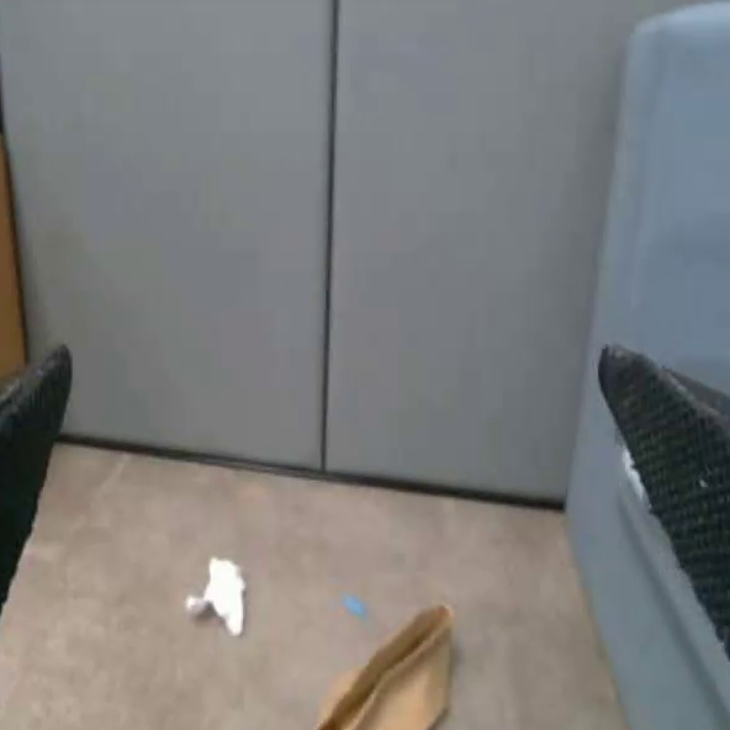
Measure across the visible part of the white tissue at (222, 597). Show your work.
Real span ≈ 7.1 cm
Edge pixels: (214, 614), (237, 567)
Apparent span = sqrt((237 - 214)^2 + (614 - 567)^2) = 52 px
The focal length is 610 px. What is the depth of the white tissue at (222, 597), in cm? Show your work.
Distance from the camera = focal length * real span / apparent span = 610 * 7.1 / 52 = 83.3 cm
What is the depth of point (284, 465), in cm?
112.0
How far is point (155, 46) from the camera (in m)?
0.933
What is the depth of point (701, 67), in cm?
65.3
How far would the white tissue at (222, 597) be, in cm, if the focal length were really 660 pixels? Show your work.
Distance from the camera = focal length * real span / apparent span = 660 * 7.1 / 52 = 90.1 cm
